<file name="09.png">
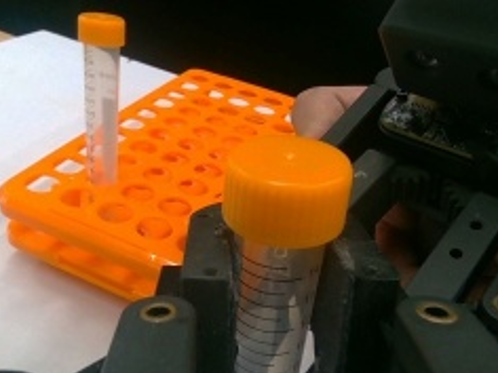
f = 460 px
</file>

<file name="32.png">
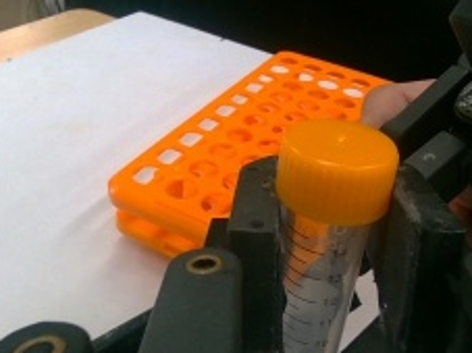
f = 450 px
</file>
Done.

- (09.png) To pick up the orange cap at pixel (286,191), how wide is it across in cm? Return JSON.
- {"result_cm": 2.2}
